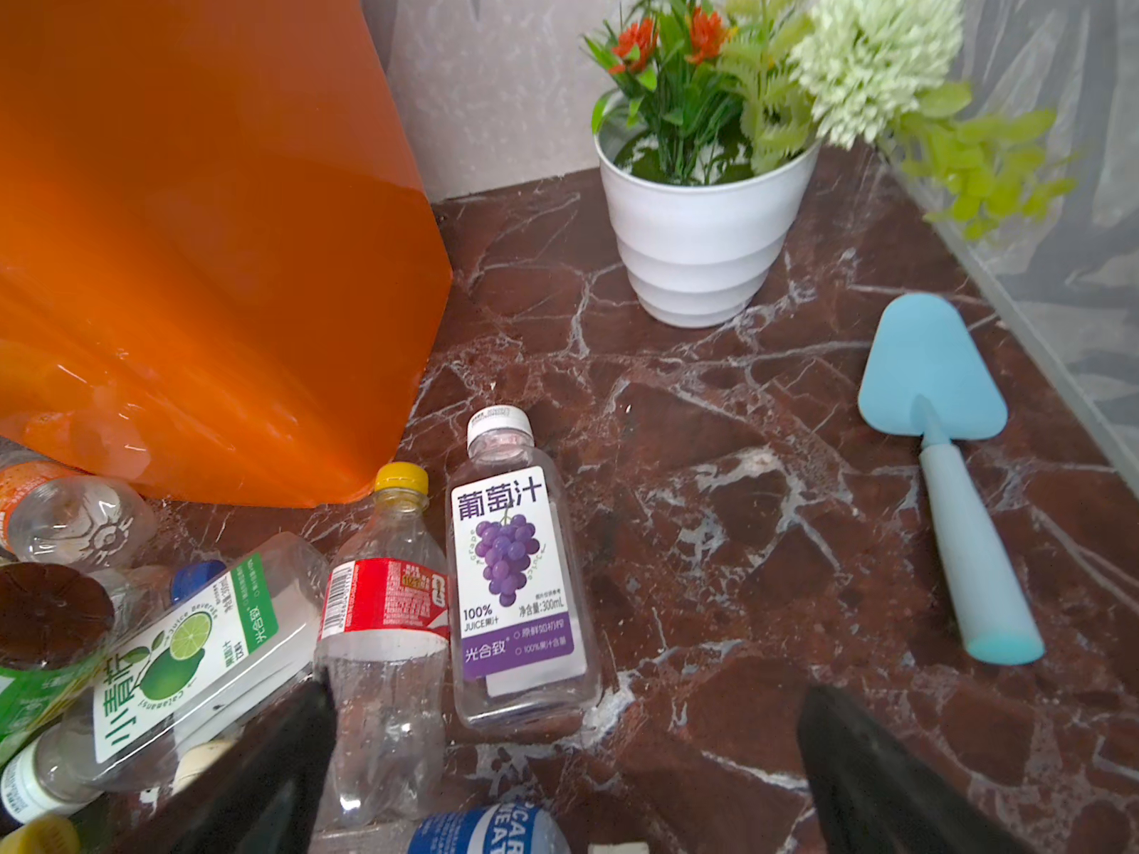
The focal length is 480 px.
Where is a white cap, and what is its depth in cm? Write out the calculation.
Location: (495, 416)
Opposite edges: (468, 426), (528, 420)
Size in pixels = √((528 - 468)² + (426 - 420)²) = 60 px
Actual size ≈ 3.6 cm
Depth = focal length · actual size / size in pixels = 480 · 3.6 / 60 = 28.8 cm
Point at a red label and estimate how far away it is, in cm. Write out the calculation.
Location: (381, 591)
Opposite edges: (326, 597), (446, 599)
Size in pixels = √((446 - 326)² + (599 - 597)²) = 120 px
Actual size ≈ 5.6 cm
Depth = focal length · actual size / size in pixels = 480 · 5.6 / 120 = 22.4 cm
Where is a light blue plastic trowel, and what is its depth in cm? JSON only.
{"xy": [927, 393], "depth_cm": 28.6}
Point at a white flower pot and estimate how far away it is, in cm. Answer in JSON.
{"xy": [699, 238], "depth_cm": 27.1}
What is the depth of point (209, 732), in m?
0.24
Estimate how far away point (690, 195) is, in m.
0.25
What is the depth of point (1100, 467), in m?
0.25
